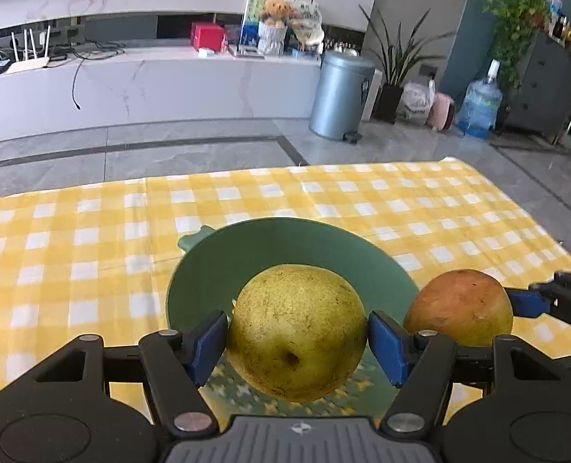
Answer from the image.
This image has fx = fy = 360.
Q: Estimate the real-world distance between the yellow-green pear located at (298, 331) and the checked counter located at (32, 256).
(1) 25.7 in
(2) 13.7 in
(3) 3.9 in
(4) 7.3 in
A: (2)
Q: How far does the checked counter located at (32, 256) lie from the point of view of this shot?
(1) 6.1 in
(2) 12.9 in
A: (2)
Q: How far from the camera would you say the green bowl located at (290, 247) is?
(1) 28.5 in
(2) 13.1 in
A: (2)
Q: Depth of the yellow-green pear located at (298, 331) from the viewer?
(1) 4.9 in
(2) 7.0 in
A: (1)
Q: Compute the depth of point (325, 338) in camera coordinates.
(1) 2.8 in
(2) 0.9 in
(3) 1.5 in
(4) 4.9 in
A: (4)
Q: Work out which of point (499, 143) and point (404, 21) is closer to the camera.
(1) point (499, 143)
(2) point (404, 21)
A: (2)
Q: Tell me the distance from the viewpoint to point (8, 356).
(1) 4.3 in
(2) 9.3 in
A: (2)
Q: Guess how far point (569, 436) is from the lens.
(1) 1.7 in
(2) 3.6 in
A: (1)
